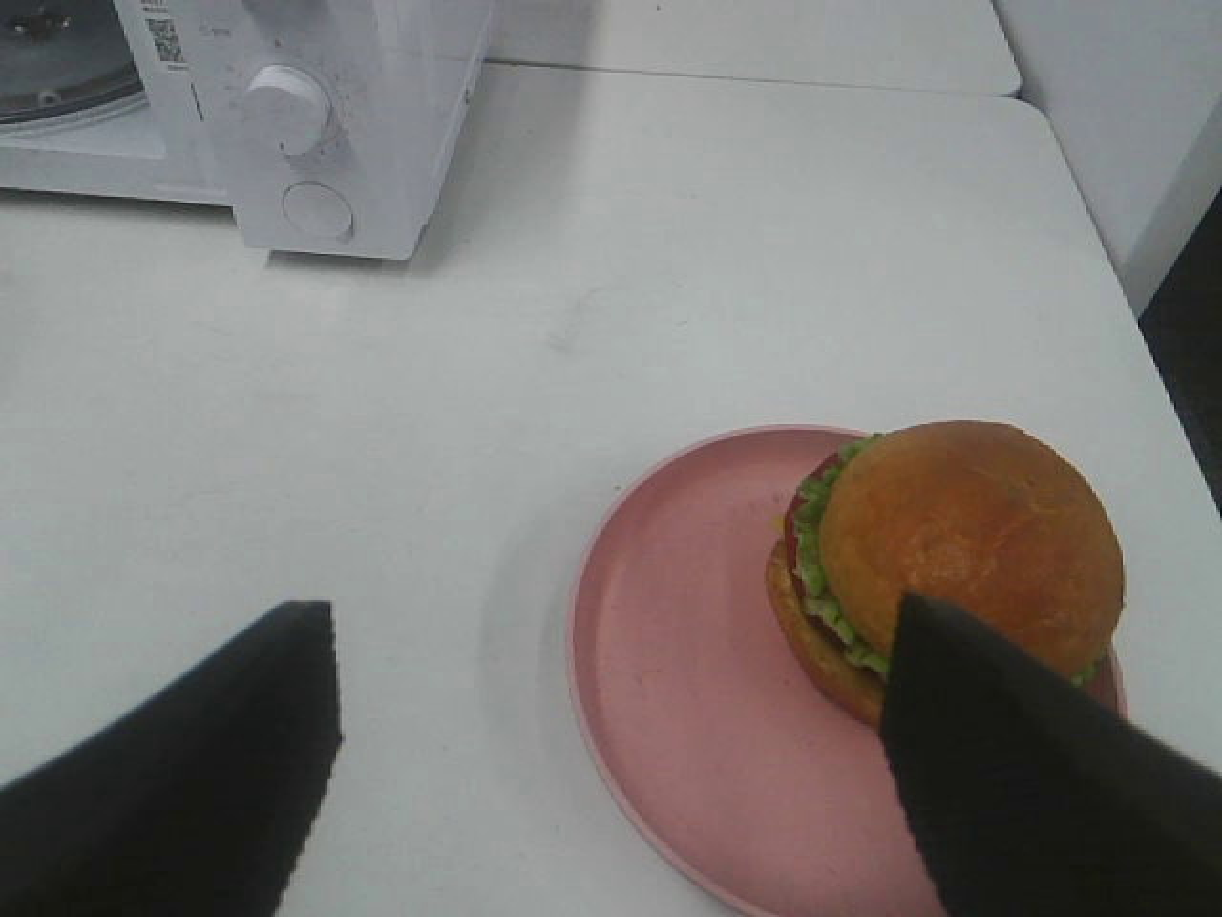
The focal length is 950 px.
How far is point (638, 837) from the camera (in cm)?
34.3
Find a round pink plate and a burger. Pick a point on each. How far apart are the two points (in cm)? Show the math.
Round pink plate: pixel (688, 669), depth ~ 37.9 cm
Burger: pixel (948, 551), depth ~ 30.4 cm
Gap across the image ~ 9.6 cm
Depth gap = 37.9 - 30.4 = 7.5 cm
Distance = sqrt(gap across the image**2 + depth gap**2) = sqrt(9.6**2 + 7.5**2) = 12.2 cm
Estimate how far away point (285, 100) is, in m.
0.44
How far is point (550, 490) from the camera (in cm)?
44.3
